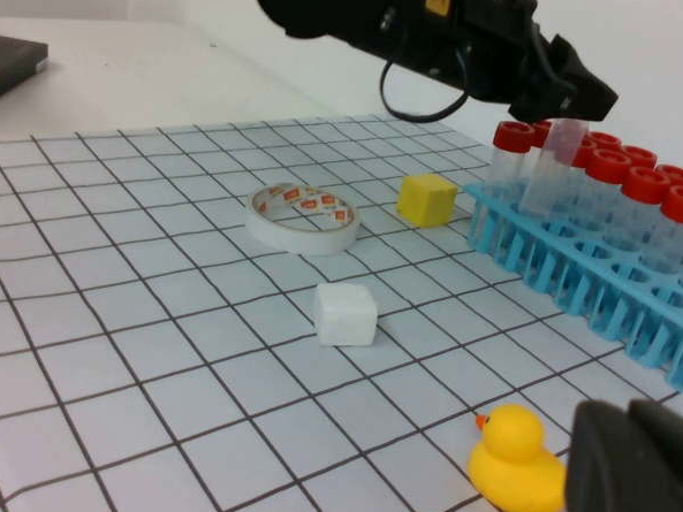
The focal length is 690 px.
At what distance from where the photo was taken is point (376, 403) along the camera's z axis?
15.25 inches

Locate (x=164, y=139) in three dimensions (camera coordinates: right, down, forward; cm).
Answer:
(-17.4, -11.5, 68.5)

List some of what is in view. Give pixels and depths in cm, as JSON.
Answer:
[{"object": "duck", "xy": [514, 458], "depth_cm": 32.4}, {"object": "rack", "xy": [589, 285], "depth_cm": 48.7}]

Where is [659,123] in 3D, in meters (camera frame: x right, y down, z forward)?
(0.299, -0.125, 0.662)

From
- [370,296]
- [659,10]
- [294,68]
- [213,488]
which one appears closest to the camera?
[213,488]

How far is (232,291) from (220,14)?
2.869 feet

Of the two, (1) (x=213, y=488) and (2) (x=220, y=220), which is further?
(2) (x=220, y=220)

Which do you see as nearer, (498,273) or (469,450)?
(469,450)

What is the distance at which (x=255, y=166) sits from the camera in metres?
0.666

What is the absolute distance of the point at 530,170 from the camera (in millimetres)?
541

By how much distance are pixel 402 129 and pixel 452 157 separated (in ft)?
0.283

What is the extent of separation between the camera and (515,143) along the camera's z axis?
1.724 ft

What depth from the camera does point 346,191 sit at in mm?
648

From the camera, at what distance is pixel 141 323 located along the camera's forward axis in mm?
419

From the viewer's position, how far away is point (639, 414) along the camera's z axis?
106 millimetres

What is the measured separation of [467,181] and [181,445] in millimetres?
474

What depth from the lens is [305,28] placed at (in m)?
0.412
